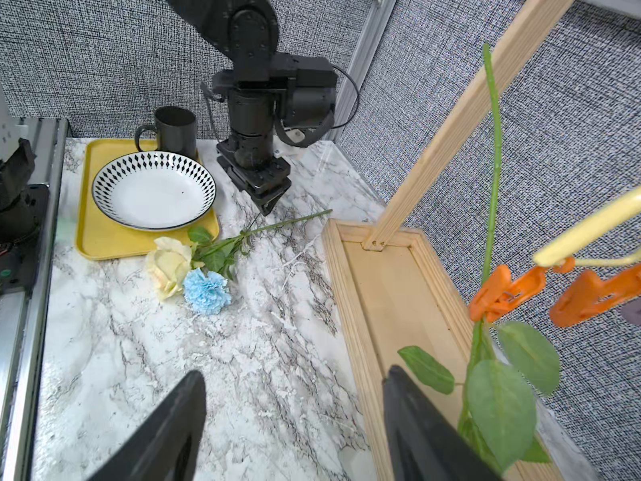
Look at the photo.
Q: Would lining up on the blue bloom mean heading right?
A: no
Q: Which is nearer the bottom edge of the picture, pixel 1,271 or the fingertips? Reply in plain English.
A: The fingertips are closer to the bottom edge than pixel 1,271.
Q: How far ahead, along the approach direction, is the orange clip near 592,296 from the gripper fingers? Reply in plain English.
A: The gripper's remaining advance to be level with the orange clip near 592,296 is 8.8 centimetres.
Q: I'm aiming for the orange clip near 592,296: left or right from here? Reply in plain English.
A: The side of the gripper that the orange clip near 592,296 is on is the right.
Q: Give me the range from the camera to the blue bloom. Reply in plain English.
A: The distance from the camera to the blue bloom is 39.0 centimetres.
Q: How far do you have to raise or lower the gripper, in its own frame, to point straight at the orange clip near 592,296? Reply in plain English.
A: The up/down offset of the orange clip near 592,296 from the tool axis, in the gripper's frame, is 3.0 centimetres down.
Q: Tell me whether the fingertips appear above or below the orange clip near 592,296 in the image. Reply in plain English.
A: In the image, the fingertips are below the orange clip near 592,296.
